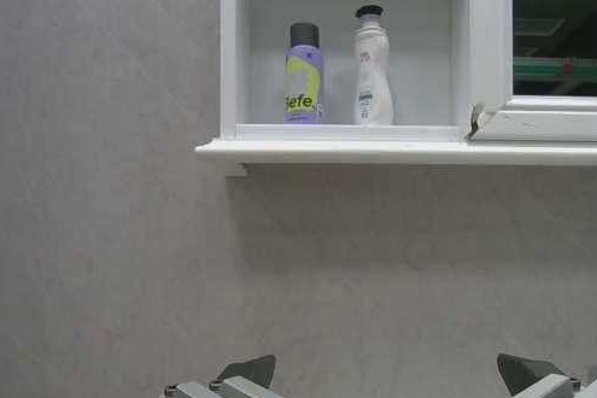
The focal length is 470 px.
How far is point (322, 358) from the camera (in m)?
0.628
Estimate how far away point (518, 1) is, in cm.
55.0
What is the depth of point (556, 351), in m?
0.638
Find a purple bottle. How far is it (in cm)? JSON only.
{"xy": [304, 72], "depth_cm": 53.5}
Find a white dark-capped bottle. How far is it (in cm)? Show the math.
Location: (373, 65)
Endpoints: (373, 5), (373, 124)
Size in the image = 124 - 5 = 119 px
Physical size ~ 13.9 cm
Distance = focal length * physical size / size in the image = 470 * 13.9 / 119 = 54.9 cm
